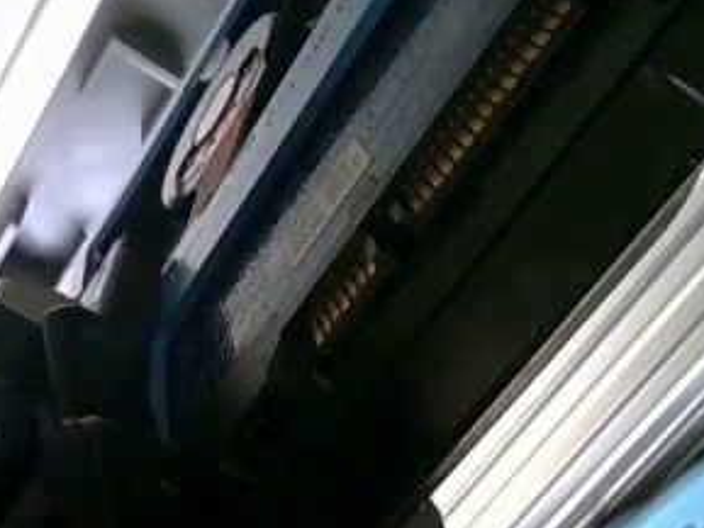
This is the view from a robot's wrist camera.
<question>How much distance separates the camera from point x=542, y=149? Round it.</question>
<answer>10 centimeters</answer>
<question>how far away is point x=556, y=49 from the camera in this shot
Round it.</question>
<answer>10 centimeters</answer>
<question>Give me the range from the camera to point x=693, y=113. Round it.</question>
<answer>9 centimeters</answer>
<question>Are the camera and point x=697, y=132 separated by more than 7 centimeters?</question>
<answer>yes</answer>
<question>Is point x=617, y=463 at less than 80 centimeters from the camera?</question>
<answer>yes</answer>
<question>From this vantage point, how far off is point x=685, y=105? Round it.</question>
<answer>9 centimeters</answer>
